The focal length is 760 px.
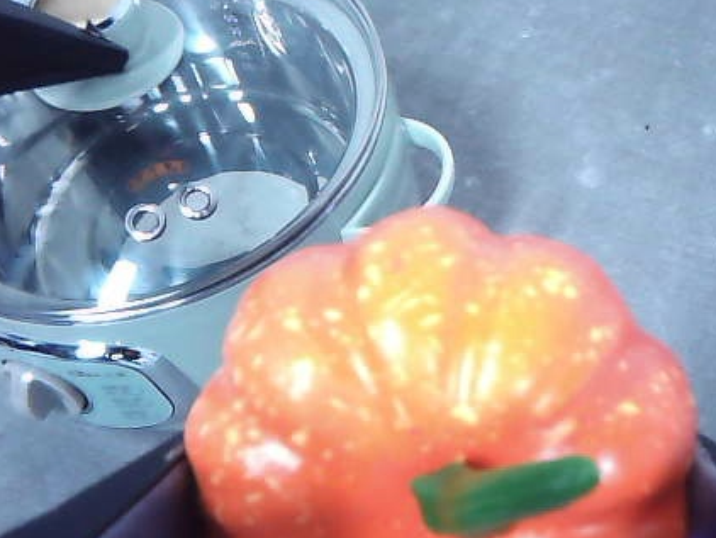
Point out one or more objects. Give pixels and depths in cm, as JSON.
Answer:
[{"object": "orange pumpkin", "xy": [436, 470], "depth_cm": 9.4}]

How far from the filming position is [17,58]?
309 mm

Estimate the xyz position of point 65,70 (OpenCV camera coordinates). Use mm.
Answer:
(-116, -79, 324)

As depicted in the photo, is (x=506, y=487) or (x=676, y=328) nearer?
(x=506, y=487)

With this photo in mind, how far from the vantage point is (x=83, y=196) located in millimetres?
490

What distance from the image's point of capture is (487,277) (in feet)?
0.34

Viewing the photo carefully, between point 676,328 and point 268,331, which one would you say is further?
point 676,328

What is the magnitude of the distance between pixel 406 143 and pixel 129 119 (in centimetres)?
19.3

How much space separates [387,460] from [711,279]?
0.39 meters

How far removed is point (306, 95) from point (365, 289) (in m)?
0.37

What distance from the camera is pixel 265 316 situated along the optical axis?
105 mm

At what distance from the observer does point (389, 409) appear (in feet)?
0.31

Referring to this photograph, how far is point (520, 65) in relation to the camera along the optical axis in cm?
55.0

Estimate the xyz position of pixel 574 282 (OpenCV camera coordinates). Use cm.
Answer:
(3.0, 0.2, 10.5)

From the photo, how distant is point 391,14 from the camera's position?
0.60 meters

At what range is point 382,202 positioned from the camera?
1.177 feet

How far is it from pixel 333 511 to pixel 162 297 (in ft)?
0.78

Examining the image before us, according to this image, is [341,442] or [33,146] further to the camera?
[33,146]
